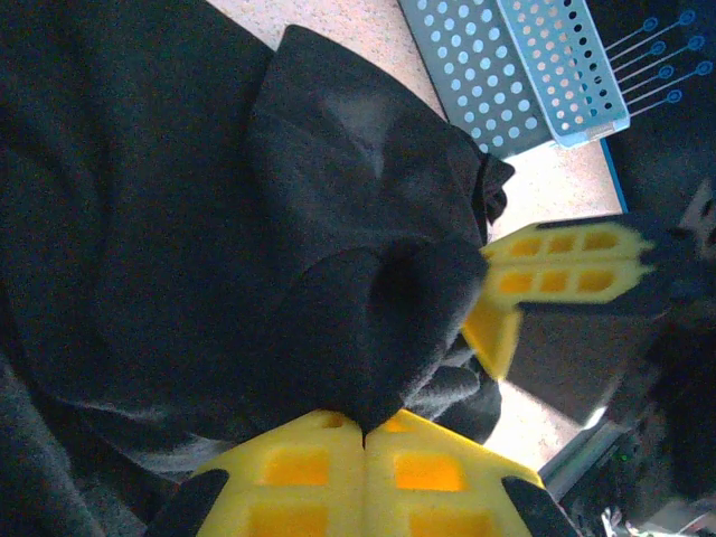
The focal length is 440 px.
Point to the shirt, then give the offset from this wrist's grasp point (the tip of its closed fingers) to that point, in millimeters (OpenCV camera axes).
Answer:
(168, 201), offset (-80, -62, 88)

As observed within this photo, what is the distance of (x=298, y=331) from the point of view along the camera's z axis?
0.361 ft

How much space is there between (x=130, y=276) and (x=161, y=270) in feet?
0.041

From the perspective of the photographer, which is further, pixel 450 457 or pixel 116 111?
pixel 116 111

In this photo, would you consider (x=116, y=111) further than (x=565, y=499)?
No

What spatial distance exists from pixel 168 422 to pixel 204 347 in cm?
2.9

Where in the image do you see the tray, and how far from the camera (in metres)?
(492, 67), 0.341 metres

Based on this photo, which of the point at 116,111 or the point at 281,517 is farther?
the point at 116,111

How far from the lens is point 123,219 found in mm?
165

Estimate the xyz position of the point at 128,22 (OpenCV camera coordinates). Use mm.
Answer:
(-103, -109, 192)

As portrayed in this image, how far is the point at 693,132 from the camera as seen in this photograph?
593 millimetres

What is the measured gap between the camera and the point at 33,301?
145mm

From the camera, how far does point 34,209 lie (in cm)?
15.1

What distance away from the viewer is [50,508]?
0.133 m

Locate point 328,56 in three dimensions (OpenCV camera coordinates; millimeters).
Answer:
(-17, -123, 251)

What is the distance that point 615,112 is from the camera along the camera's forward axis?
46.3 cm

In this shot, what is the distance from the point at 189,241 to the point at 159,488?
100mm

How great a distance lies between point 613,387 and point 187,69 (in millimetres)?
222

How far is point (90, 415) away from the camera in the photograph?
151mm
